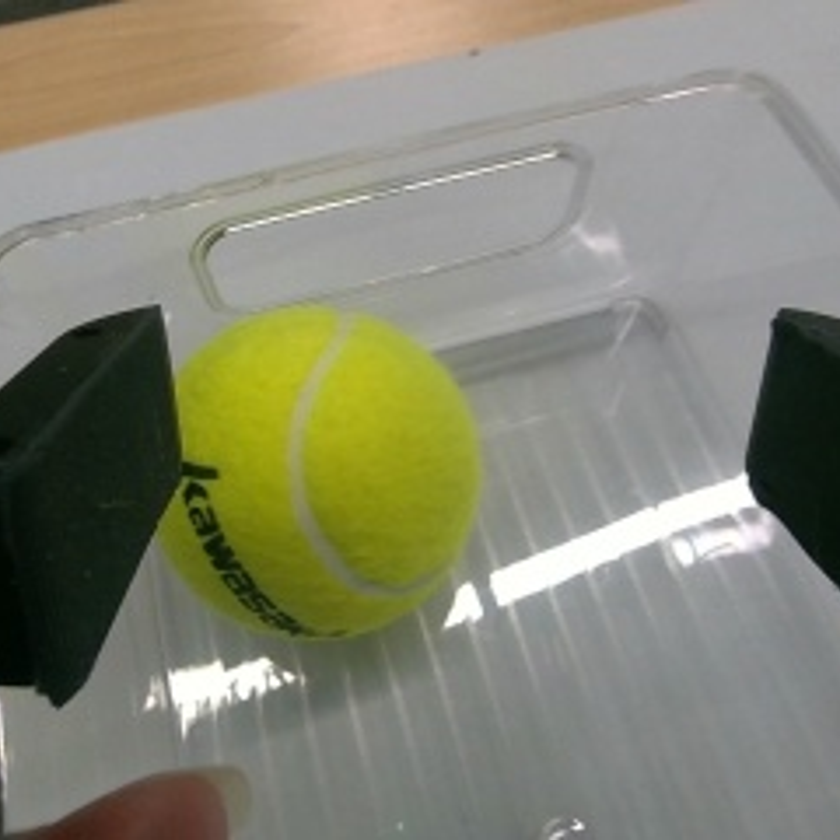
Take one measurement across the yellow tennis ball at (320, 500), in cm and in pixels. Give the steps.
True span ~ 6.1 cm
Endpoints: (307, 634), (340, 314)
Apparent span = sqrt((340 - 307)**2 + (634 - 314)**2) = 322 px
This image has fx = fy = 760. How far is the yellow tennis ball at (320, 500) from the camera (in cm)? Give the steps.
Depth = focal length * true span / apparent span = 760 * 6.1 / 322 = 14.4 cm
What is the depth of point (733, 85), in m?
0.152
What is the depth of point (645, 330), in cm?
21.5
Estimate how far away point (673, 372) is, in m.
0.209
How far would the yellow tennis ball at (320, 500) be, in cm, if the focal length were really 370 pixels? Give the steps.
Depth = focal length * true span / apparent span = 370 * 6.1 / 322 = 7.0 cm
